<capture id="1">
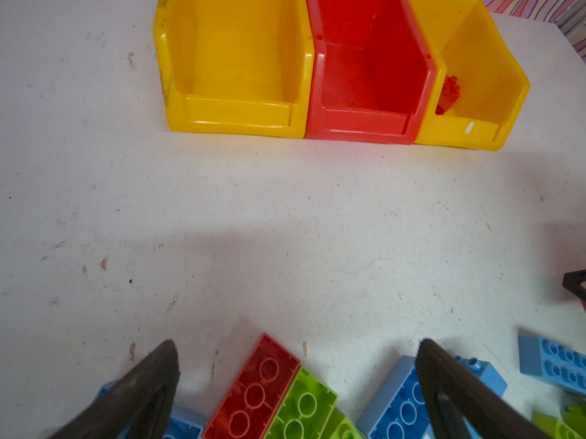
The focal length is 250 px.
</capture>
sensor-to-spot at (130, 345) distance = 6.9 inches
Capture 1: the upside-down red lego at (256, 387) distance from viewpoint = 6.5 inches
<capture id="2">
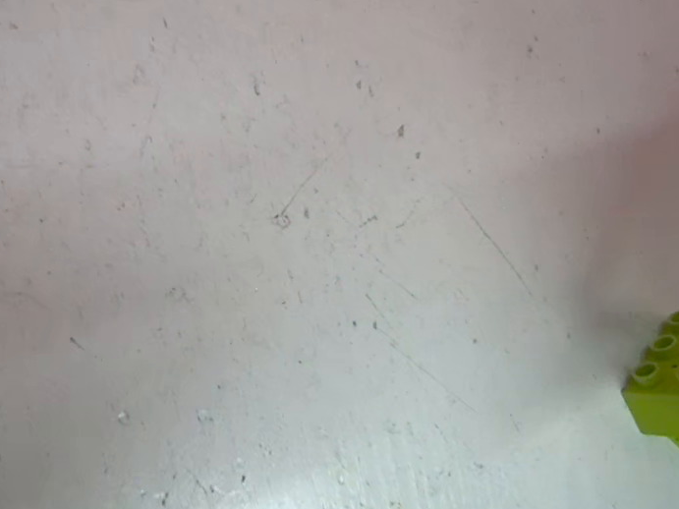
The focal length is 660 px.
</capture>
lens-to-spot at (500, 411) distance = 9.2 inches
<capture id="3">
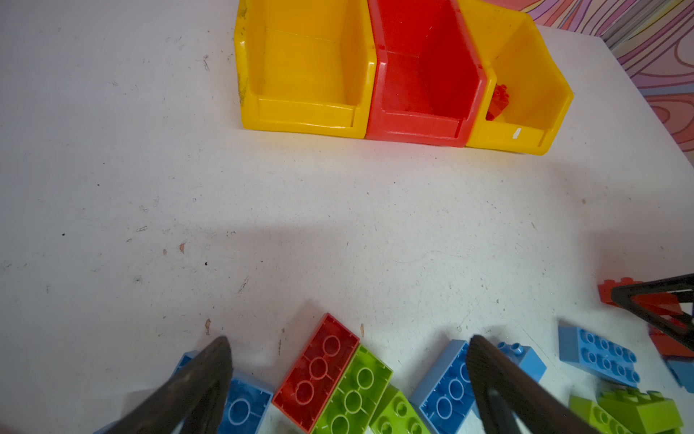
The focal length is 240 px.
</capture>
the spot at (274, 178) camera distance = 9.6 inches
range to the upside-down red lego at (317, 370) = 7.0 inches
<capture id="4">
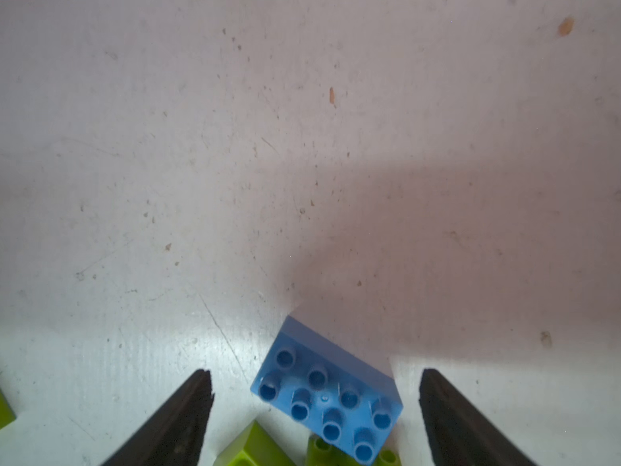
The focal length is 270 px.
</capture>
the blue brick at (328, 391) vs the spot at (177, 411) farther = the blue brick at (328, 391)
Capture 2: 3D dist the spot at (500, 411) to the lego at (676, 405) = 2.9 inches
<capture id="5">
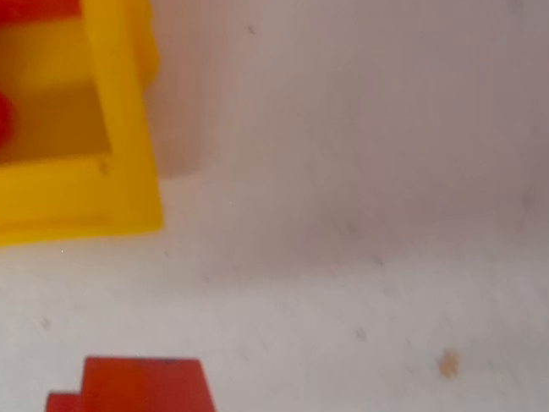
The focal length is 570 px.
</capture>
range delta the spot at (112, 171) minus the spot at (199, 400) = 2.6 inches
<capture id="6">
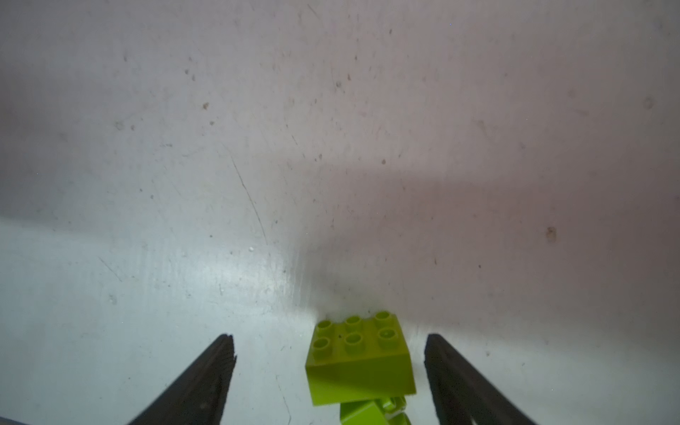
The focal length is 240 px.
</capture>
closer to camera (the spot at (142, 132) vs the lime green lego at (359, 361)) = the lime green lego at (359, 361)
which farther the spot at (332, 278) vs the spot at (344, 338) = the spot at (332, 278)
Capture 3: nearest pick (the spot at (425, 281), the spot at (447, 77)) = the spot at (425, 281)
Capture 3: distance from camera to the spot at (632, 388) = 9.3 inches
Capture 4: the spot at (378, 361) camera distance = 5.4 inches
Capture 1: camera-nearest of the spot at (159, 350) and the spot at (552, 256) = the spot at (159, 350)
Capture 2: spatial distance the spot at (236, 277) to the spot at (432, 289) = 2.8 inches
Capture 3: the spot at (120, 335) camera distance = 6.8 inches
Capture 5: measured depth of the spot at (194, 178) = 7.9 inches
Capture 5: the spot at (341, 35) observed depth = 8.2 inches
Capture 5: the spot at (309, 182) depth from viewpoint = 8.0 inches
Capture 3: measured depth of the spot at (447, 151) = 12.2 inches
